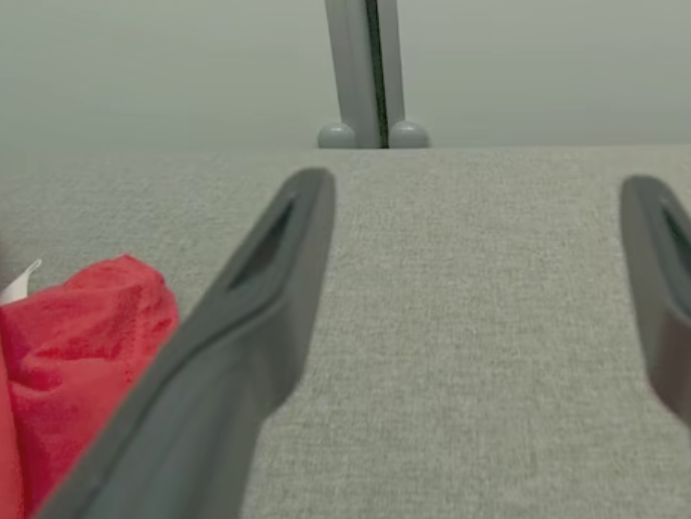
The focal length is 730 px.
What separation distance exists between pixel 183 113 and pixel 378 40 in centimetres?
20.7

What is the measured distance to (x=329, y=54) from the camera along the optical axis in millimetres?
673

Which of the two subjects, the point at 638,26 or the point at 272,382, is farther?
the point at 638,26

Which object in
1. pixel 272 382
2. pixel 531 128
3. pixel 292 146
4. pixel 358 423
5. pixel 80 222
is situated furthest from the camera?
pixel 292 146

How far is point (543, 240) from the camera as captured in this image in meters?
0.312

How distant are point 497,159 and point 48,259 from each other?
8.73 inches

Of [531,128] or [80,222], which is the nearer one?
[80,222]

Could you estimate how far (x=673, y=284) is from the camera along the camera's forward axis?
0.081 meters

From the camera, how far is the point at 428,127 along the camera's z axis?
2.290 ft

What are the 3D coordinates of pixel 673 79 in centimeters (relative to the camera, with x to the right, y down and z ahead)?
(29.9, -16.3, 61.4)

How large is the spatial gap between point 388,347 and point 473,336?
3.1 centimetres

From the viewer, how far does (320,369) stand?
26.4 centimetres

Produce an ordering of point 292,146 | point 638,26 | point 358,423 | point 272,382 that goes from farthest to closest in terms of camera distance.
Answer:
point 292,146 > point 638,26 > point 358,423 > point 272,382

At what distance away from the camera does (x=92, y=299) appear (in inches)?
11.02

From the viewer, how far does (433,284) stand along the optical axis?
29.5 cm

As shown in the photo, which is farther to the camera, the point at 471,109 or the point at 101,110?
the point at 101,110

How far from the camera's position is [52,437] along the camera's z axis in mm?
231

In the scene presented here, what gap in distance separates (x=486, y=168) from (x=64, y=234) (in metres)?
0.206

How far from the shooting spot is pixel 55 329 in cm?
27.4

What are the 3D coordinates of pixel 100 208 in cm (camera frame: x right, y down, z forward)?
(-11.8, -2.7, 38.4)

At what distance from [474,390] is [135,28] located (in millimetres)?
567

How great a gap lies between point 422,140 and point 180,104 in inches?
9.33

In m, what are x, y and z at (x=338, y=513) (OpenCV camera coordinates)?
(-0.001, 0.070, 0.219)
